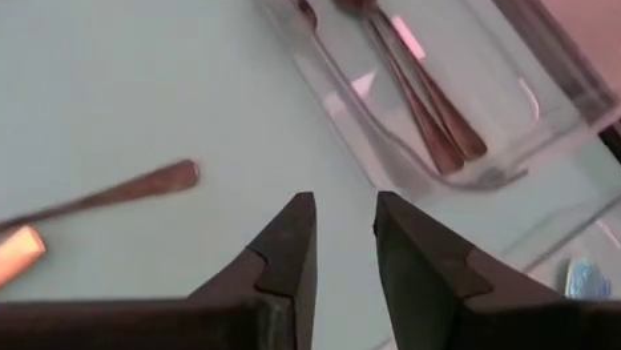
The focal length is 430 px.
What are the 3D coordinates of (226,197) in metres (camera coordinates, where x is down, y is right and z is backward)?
(0.015, -0.056, -0.290)

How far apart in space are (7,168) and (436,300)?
1.013ft

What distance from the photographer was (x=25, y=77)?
0.300 m

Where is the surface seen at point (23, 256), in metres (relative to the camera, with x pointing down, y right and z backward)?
(0.049, -0.173, -0.259)

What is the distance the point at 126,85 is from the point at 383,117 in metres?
0.185

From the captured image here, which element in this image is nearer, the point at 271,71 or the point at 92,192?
the point at 92,192

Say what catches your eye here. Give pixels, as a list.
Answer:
- clear tray [504, 84]

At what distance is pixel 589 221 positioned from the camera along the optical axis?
30.2 cm

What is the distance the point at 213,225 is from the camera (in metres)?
0.284

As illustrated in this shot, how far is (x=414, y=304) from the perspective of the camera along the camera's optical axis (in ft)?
0.272

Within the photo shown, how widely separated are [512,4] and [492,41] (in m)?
0.037

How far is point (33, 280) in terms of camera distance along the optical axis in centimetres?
26.7

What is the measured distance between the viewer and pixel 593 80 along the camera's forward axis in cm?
31.9

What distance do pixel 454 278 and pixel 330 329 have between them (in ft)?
0.724

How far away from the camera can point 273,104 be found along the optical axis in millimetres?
309

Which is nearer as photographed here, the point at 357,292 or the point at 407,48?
the point at 357,292

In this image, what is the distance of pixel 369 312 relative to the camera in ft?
0.910
